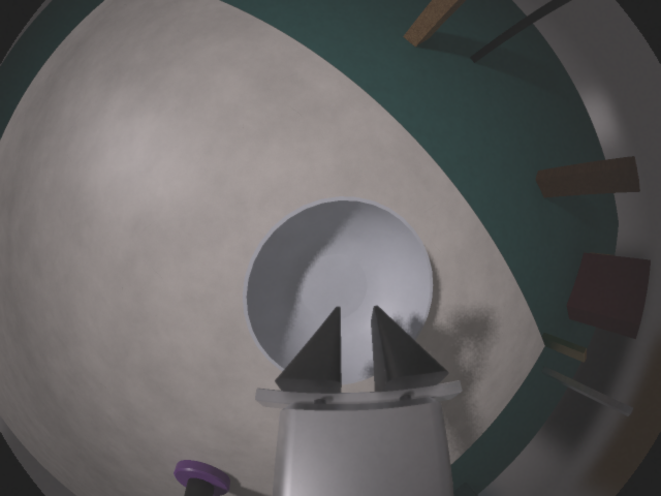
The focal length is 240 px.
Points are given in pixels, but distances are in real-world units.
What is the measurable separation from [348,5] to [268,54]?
4.269 feet

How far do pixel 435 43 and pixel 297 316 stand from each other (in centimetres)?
161.2

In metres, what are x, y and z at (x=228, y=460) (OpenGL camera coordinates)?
(-0.143, -0.298, -0.212)

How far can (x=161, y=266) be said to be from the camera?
0.615 feet

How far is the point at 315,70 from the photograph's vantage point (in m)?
0.20

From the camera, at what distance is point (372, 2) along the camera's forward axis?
831 mm

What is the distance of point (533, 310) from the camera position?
1.24m

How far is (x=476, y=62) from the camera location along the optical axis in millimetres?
1004

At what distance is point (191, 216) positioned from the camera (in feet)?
0.63

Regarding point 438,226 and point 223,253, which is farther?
point 438,226

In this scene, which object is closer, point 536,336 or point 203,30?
point 203,30

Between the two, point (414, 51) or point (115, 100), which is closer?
point (115, 100)

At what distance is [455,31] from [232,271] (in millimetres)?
1952

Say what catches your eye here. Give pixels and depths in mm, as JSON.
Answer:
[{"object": "bowl", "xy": [332, 273], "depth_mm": 219}]

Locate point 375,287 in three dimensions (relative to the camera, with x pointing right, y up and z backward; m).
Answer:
(0.045, -0.040, -0.229)

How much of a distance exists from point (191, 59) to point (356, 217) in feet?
0.86

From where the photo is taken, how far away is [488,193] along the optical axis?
104.1 centimetres

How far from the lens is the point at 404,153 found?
232 mm
